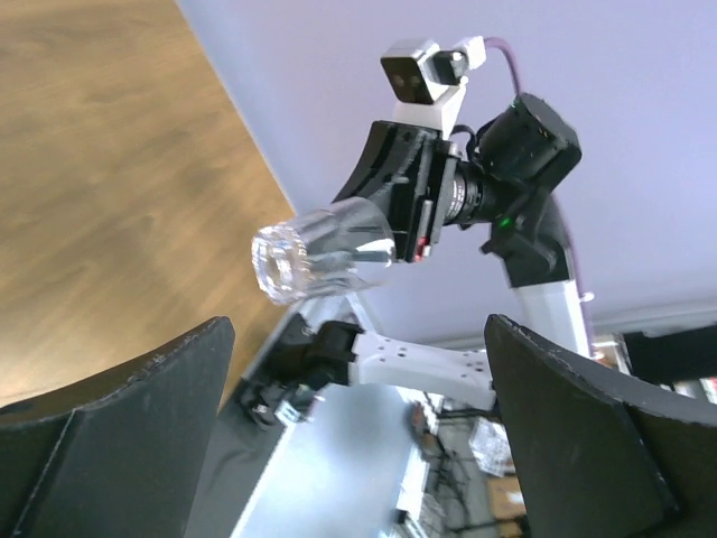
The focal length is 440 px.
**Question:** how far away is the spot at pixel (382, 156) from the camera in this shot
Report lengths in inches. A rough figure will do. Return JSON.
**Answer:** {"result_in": 13}

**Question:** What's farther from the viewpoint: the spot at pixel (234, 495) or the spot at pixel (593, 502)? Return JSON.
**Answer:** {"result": "spot at pixel (234, 495)"}

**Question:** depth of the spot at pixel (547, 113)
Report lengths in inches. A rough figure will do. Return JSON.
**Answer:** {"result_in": 14}

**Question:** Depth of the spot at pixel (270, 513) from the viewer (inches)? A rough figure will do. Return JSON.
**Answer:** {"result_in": 24}

